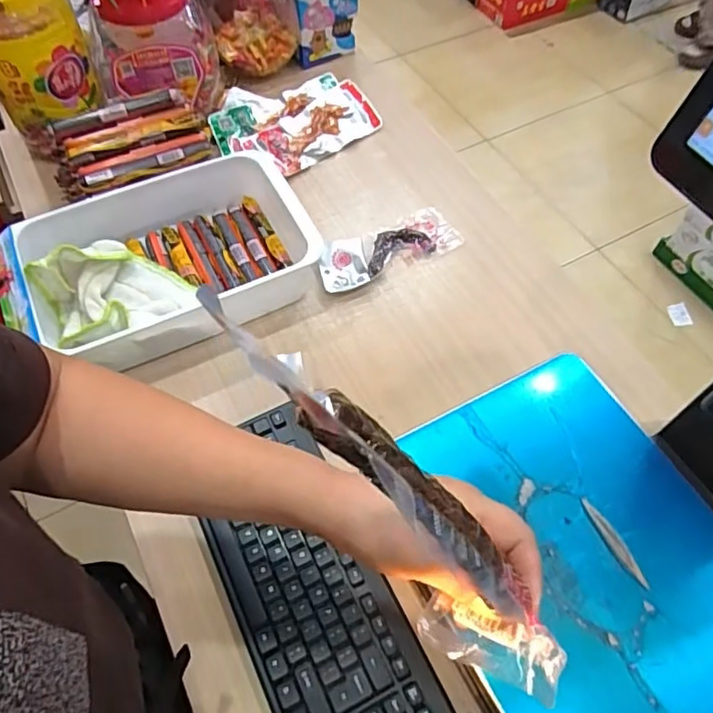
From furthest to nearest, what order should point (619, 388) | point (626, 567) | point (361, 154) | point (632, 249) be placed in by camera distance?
point (632, 249) > point (361, 154) > point (619, 388) > point (626, 567)

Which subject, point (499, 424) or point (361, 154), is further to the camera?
point (361, 154)

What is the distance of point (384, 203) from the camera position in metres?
0.845

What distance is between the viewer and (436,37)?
2597 millimetres

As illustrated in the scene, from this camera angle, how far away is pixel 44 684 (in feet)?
0.791

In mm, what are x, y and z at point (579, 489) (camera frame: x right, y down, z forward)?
(201, 120, 535)

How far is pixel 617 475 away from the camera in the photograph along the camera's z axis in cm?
54.3

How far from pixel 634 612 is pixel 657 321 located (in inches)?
60.05

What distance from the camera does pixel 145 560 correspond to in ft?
1.906

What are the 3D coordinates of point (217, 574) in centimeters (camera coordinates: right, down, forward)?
(-13.5, 21.3, 57.7)

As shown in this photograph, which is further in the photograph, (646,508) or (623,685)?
(646,508)

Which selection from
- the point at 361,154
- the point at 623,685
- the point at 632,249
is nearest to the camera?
the point at 623,685

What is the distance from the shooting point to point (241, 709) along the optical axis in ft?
1.707

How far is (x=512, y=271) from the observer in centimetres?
76.2

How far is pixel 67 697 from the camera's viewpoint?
263 mm

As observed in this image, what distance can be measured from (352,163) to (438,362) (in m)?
0.358

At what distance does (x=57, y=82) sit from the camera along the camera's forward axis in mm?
780

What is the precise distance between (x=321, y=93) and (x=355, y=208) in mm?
206

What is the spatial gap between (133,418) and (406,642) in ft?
1.077

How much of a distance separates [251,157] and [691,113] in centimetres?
52.5

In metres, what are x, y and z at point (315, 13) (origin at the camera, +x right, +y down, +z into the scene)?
(-0.064, -0.539, 0.933)

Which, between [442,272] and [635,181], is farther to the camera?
[635,181]

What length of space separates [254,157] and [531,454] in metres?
0.498
